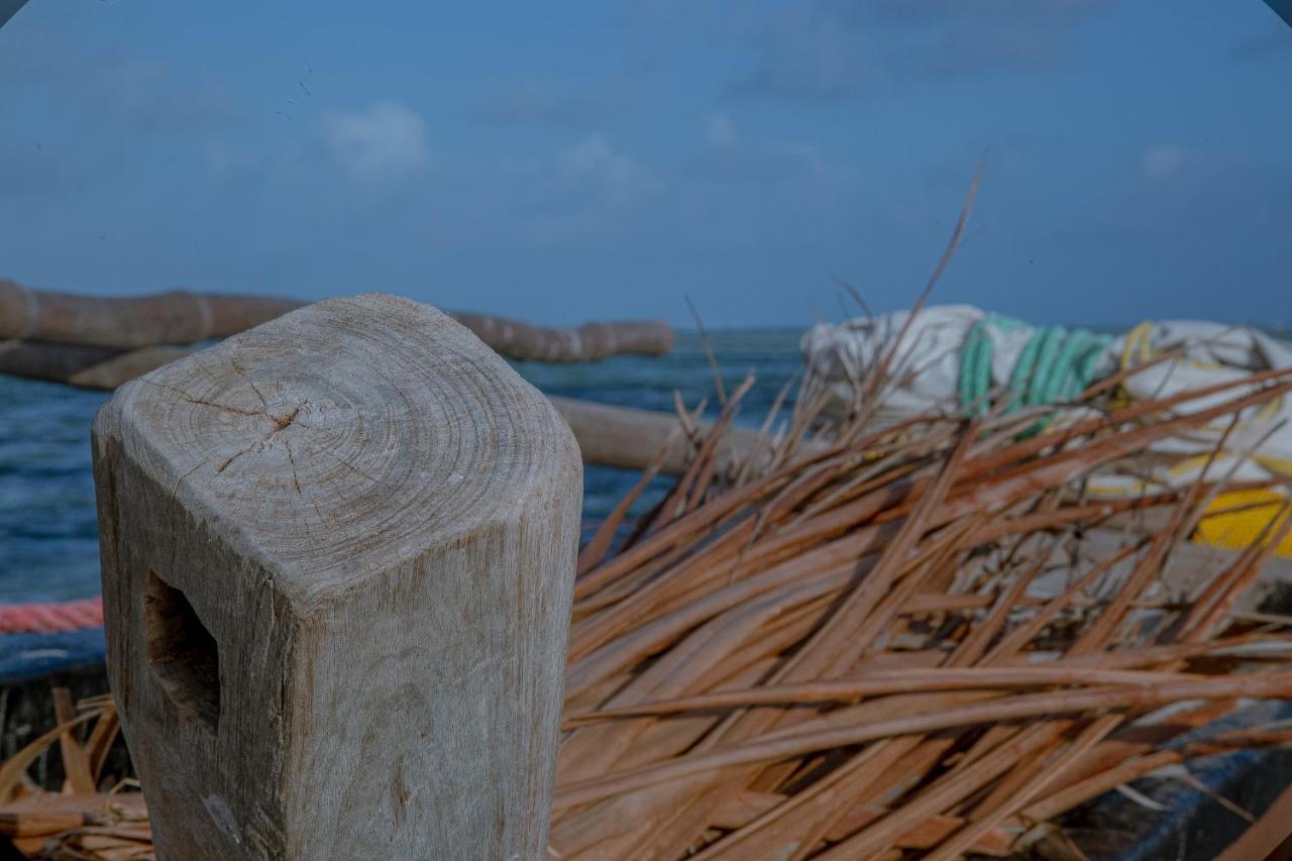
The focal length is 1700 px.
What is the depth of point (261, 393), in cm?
56.6
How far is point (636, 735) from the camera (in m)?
0.818
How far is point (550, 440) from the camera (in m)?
0.552
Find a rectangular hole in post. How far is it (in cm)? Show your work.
Location: (183, 653)
Opposite edges: (151, 571), (212, 732)
Apparent size = √((212 − 151)² + (732 − 571)²) = 172 px
Physical size ≈ 5.8 cm
Distance from the camera = focal length × physical size ÷ apparent size = 1700 × 5.8 ÷ 172 = 57.3 cm
